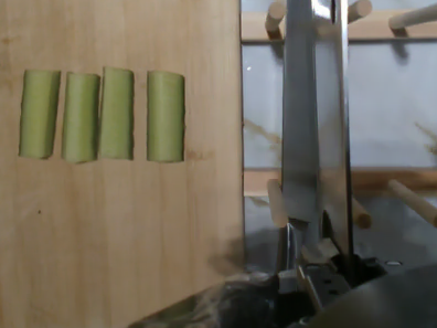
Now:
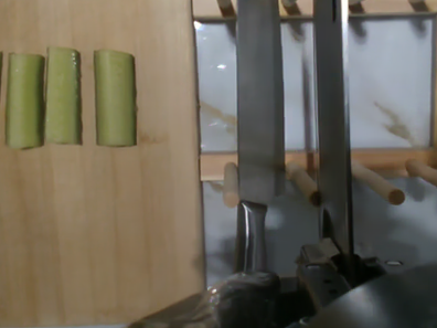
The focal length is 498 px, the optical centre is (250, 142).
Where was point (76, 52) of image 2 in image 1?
[130, 72]
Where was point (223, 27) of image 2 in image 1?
[268, 48]
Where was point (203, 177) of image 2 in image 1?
[246, 192]
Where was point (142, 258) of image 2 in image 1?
[187, 270]
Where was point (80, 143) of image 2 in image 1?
[131, 158]
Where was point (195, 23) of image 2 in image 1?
[243, 46]
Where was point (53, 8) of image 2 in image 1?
[109, 30]
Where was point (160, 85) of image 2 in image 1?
[208, 104]
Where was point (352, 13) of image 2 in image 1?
[395, 36]
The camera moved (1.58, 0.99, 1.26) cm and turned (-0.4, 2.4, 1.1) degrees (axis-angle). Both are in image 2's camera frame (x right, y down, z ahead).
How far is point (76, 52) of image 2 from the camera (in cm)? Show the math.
In image 1: (130, 72)
Lens distortion: small
Corrected for the turn = (130, 72) rotated by (0.4, -2.4, -1.1) degrees = (106, 70)
Parallax in x = 106 - 76 = 30 px
Pixels from centre = 106 - 250 = -144 px
Depth = (focal length × move right - pixels from centre × move ahead) / parallax = (498 × 1.58 - (-144) × 1.26) / 30 = (786.84 - (-181.44)) / 30 = 968.28 / 30 = 32.3 cm
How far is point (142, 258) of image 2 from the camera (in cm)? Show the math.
In image 1: (187, 270)
Lens distortion: small
Corrected for the turn = (187, 270) rotated by (0.4, -2.4, -1.1) degrees = (168, 268)
Parallax in x = 168 - 142 = 26 px
Pixels from centre = 168 - 250 = -82 px
Depth = (focal length × move right - pixels from centre × move ahead) / parallax = (498 × 1.58 - (-82) × 1.26) / 26 = (786.84 - (-103.32)) / 26 = 890.16 / 26 = 34.2 cm
